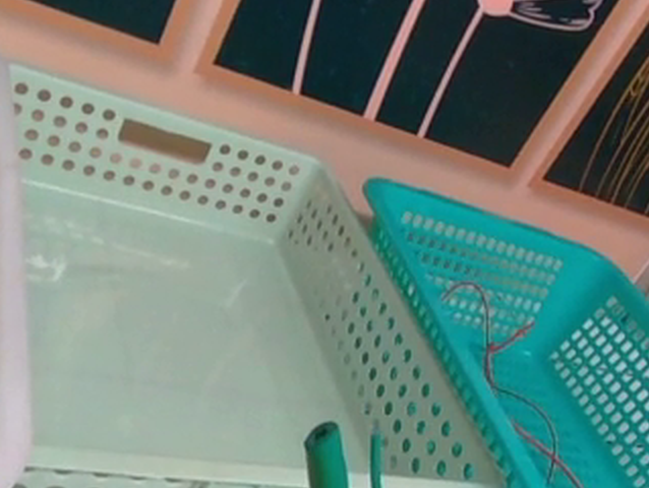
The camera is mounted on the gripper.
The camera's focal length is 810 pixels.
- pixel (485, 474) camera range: 40 cm.
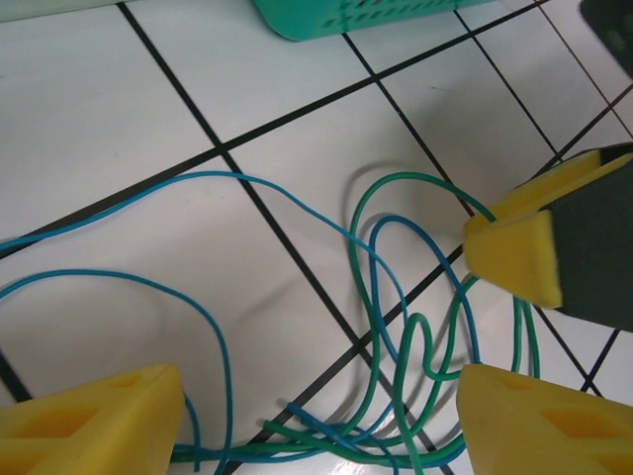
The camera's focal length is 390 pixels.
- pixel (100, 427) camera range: 6 cm.
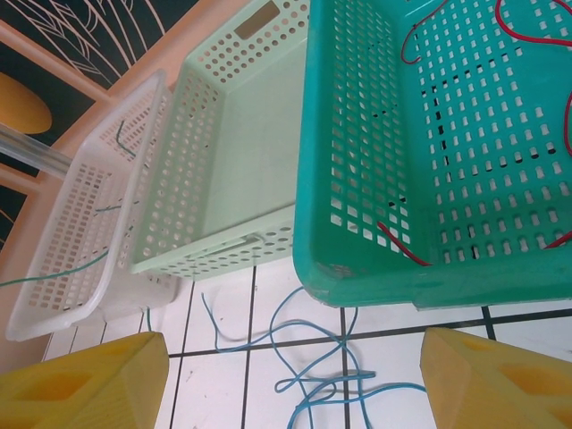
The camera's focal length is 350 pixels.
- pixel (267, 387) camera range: 29 cm.
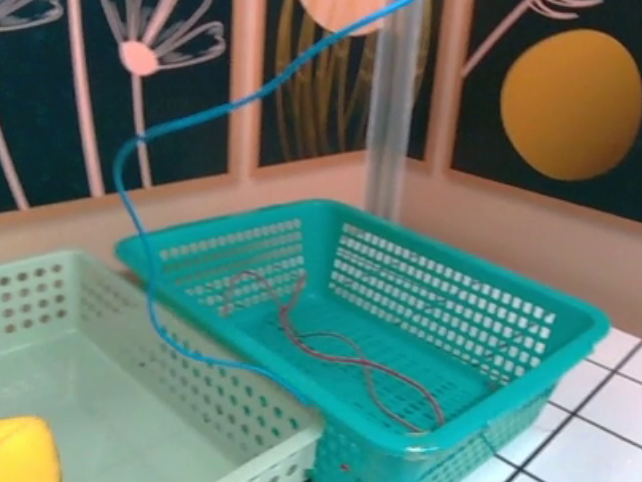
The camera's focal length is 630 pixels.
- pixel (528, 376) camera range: 40 cm.
